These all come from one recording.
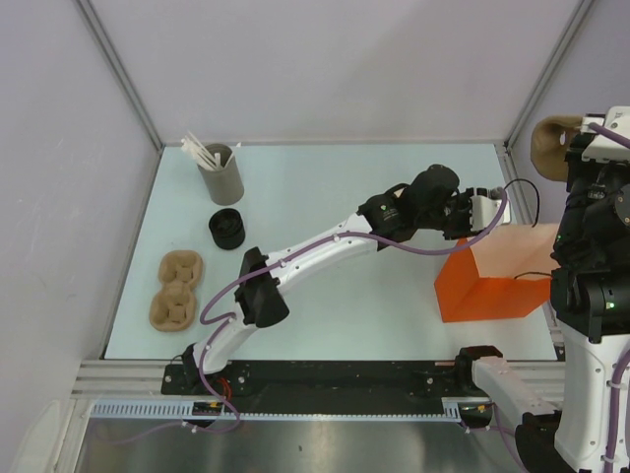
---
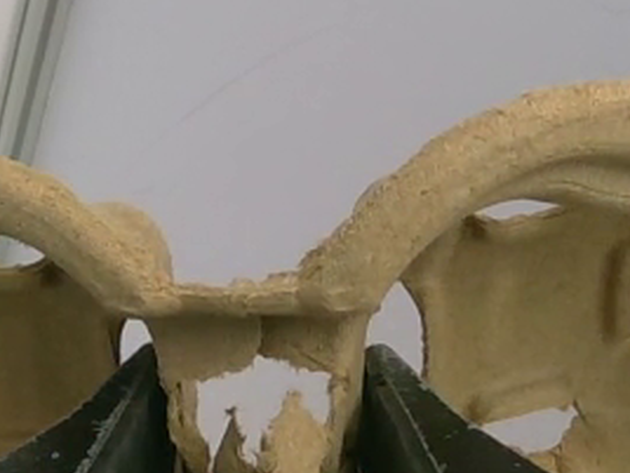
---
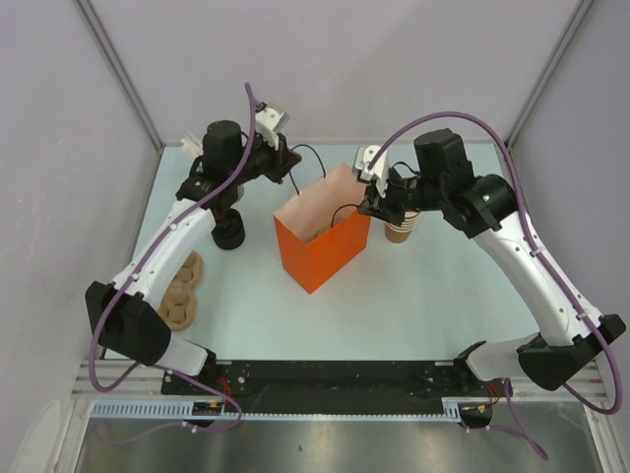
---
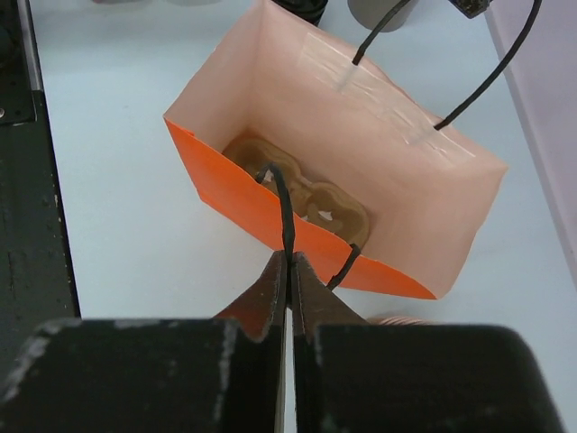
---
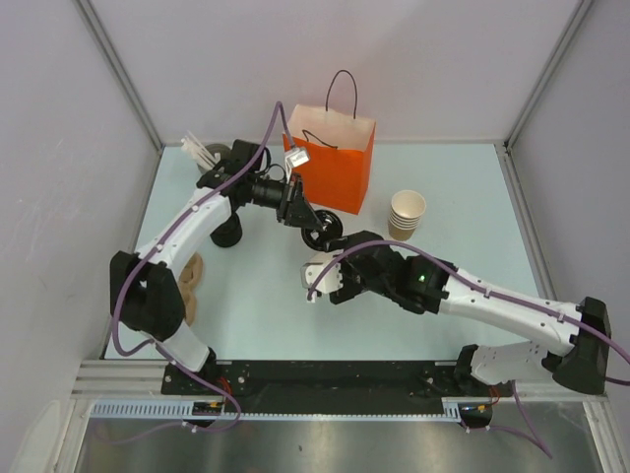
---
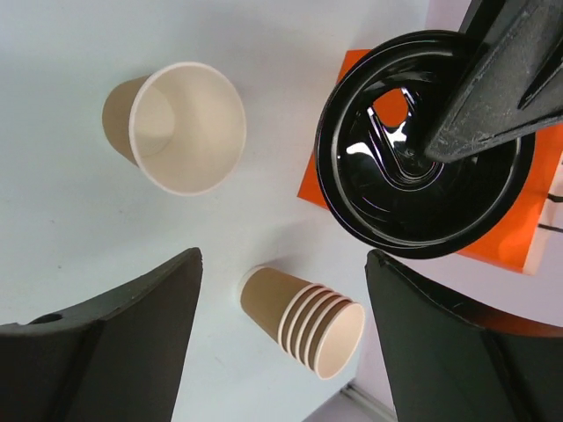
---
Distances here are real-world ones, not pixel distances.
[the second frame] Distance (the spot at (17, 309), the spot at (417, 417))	8 centimetres
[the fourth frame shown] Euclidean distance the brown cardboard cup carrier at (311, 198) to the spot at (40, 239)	34 centimetres
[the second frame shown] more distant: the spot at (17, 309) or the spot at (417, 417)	The spot at (17, 309)
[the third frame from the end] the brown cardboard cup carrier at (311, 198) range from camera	46 centimetres
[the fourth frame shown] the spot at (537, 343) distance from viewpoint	52 centimetres
